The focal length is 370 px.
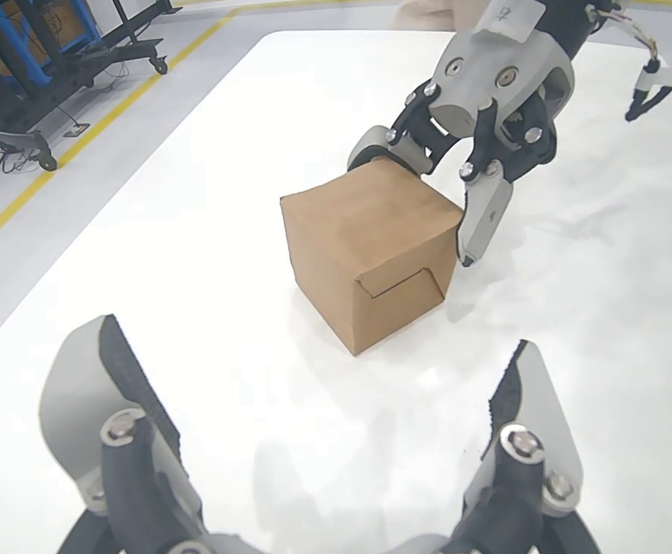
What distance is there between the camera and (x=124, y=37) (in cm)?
287.0

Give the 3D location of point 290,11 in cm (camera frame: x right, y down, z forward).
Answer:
(-32.5, -191.1, 281.6)

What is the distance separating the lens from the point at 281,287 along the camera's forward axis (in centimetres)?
29.2

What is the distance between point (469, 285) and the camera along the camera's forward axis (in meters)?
0.278

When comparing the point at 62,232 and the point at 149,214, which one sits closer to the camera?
the point at 149,214

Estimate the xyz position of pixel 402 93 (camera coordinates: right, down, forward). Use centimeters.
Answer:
(8.2, -22.6, 48.1)

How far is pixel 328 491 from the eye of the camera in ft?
0.621

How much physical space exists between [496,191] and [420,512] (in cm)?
17.6

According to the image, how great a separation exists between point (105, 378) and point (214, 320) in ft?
0.661

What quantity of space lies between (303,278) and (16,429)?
0.227 m

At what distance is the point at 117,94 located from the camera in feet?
7.426

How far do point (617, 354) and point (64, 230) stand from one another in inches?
68.72

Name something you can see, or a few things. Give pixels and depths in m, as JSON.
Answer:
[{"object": "carton", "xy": [367, 253], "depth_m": 0.200}]

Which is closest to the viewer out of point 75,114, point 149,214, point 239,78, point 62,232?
point 149,214

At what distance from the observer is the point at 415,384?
228 millimetres

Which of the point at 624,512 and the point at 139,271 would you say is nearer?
the point at 624,512

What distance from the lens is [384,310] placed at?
22.5 centimetres

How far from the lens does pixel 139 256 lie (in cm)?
33.2
